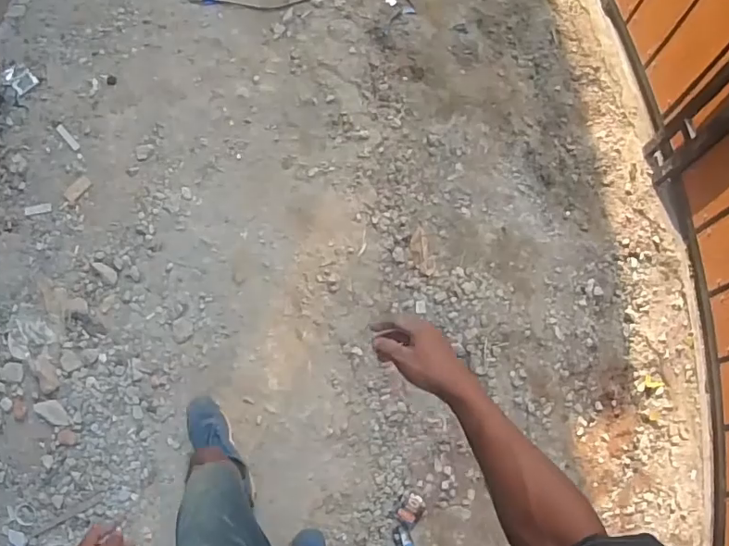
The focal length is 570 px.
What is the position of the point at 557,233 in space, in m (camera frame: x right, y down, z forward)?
(0.671, -0.124, 1.888)

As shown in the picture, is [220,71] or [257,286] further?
[220,71]

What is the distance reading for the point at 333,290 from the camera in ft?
5.194

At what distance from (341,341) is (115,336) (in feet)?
2.006

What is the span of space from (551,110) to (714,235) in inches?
31.09

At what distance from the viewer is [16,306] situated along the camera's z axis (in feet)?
4.417

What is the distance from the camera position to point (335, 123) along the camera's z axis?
1.786 meters

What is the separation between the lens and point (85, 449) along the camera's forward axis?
130.4cm

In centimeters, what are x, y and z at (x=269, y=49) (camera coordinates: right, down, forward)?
(-30.6, -76.0, 181.4)

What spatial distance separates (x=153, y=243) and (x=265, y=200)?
34.8cm

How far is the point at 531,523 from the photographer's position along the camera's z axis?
0.461 m

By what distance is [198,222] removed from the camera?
5.146ft

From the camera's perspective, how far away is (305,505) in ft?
4.540

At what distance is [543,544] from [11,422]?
53.15 inches

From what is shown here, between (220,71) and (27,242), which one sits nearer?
(27,242)

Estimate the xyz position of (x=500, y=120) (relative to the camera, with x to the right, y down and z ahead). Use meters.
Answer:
(0.509, -0.540, 1.982)

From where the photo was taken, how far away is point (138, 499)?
1315 mm

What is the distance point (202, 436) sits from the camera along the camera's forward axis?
1293mm

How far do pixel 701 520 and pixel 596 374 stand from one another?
682 millimetres

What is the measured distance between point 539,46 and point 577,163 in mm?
575
